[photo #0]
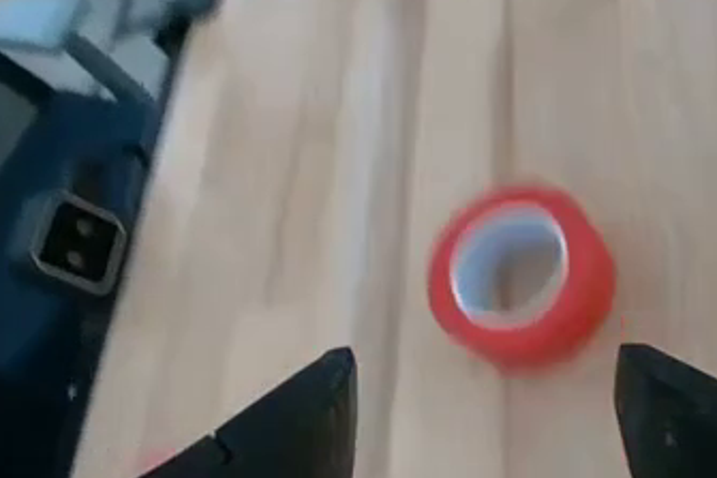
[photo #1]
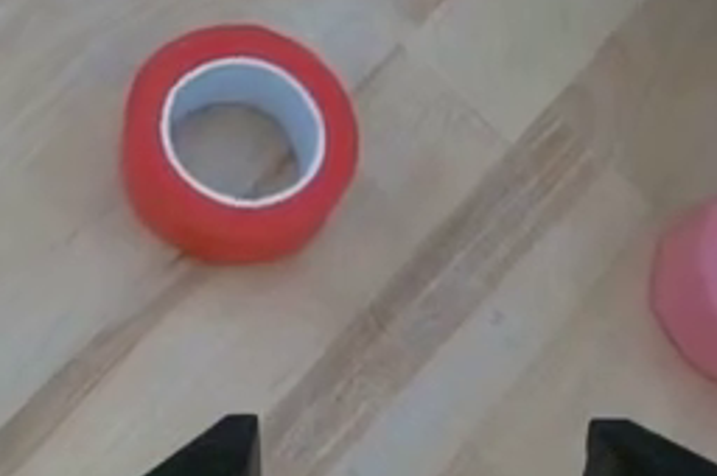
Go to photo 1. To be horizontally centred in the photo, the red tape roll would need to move right.
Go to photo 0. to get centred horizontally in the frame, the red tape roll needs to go left.
